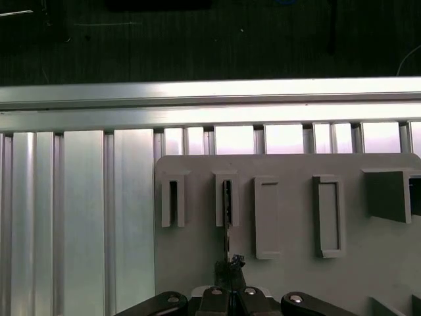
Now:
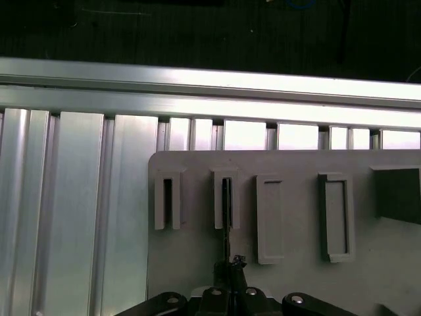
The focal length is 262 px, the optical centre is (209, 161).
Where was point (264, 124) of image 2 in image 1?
[251, 126]
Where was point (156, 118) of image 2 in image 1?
[151, 130]
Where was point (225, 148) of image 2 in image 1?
[218, 152]
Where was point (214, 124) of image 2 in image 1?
[205, 130]
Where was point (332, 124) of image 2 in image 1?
[315, 122]
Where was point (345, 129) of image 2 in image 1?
[327, 125]
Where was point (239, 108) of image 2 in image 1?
[227, 114]
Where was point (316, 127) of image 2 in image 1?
[300, 125]
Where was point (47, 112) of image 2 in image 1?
[51, 133]
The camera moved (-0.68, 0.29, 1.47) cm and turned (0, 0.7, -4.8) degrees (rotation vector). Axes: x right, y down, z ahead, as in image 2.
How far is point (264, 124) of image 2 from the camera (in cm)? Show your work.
Same point in image 1: (251, 126)
Lens distortion: small
With the camera's turn undone = (251, 126) rotated by (0, -0.7, 4.8) degrees = (251, 130)
Parallax in x = 251 - 264 = -13 px
Pixels from centre = 251 - 209 = 42 px
Depth = (focal length * move right - pixels from centre * move ahead) / parallax = (262 * (-0.68) - 42 * 1.47) / (-13) = (-178.16 - 61.74) / (-13) = -239.9 / (-13) = 18.5 cm
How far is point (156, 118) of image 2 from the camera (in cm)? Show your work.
Same point in image 1: (151, 130)
Lens distortion: small
With the camera's turn undone = (151, 130) rotated by (0, -0.7, 4.8) degrees = (150, 125)
Parallax in y = 125 - 118 = 7 px, too small to triangulate
Depth by eye ~ 18.9 cm
